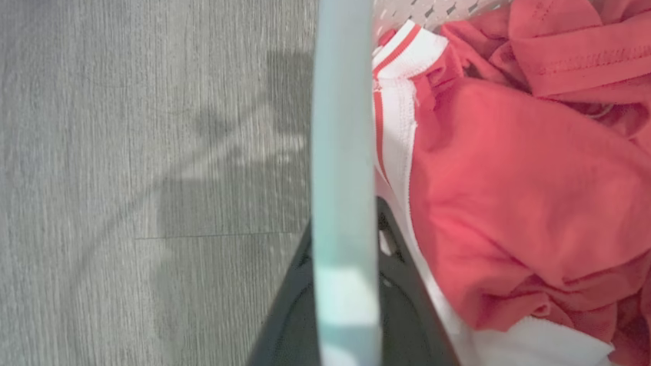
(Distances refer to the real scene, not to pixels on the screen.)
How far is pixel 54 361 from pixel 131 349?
52 mm

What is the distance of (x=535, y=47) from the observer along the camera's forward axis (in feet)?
0.497

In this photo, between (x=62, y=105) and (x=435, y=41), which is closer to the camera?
(x=435, y=41)

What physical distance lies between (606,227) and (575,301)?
41 millimetres

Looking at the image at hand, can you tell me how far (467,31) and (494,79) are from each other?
0.088ft

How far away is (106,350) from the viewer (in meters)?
0.262

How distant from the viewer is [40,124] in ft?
0.818

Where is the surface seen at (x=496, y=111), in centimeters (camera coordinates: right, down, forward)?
(7.5, -3.1, 15.9)

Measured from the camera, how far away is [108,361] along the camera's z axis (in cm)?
26.3

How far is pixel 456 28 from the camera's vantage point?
173 millimetres

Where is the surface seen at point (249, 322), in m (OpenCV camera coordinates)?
(-0.050, 0.092, 0.262)

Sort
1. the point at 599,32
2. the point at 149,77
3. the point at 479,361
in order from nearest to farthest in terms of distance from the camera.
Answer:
the point at 599,32 < the point at 479,361 < the point at 149,77

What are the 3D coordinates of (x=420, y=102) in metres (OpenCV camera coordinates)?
(0.044, -0.038, 0.172)

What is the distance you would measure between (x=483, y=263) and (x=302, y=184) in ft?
0.420

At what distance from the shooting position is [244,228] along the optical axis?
256 millimetres

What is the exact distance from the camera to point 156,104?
0.248 meters

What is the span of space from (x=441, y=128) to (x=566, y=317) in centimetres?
11.2

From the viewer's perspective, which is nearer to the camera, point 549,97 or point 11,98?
point 549,97

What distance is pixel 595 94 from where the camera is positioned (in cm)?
15.1

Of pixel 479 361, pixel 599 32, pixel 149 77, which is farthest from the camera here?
pixel 149 77

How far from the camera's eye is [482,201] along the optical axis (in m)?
0.160
